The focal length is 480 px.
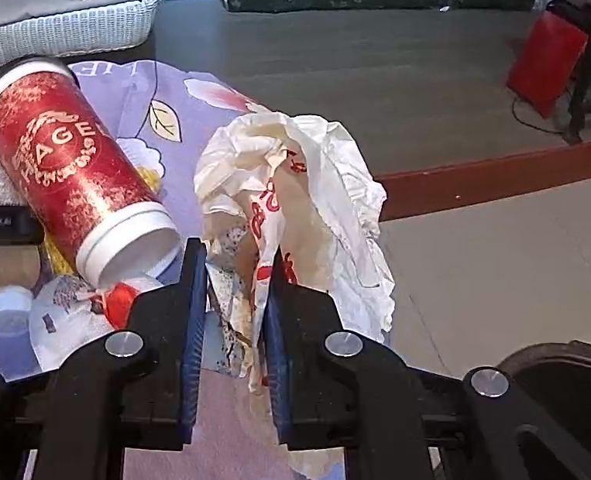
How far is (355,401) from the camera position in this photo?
0.07 metres

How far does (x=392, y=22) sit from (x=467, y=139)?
1.01 m

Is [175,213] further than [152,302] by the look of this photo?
Yes

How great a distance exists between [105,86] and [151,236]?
0.855 ft

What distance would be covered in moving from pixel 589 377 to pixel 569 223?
1175 millimetres

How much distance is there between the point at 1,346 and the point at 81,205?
10.9 centimetres

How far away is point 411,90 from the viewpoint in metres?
1.56

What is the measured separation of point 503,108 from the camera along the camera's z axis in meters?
1.49

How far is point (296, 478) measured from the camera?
20.0cm

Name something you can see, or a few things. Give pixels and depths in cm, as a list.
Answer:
- crumpled white plastic bag (293,193): 12.1 cm

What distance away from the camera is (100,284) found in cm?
24.7

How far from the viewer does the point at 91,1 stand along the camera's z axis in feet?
3.97

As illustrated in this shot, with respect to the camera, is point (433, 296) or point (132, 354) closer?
point (132, 354)

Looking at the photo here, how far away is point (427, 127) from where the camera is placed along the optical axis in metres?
1.39

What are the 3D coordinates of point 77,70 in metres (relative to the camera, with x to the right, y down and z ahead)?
(-0.237, -0.180, 0.457)

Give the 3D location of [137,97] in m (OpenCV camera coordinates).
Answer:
(-0.148, -0.131, 0.416)

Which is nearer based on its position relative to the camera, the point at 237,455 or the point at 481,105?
the point at 237,455

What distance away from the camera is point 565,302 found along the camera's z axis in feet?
3.56
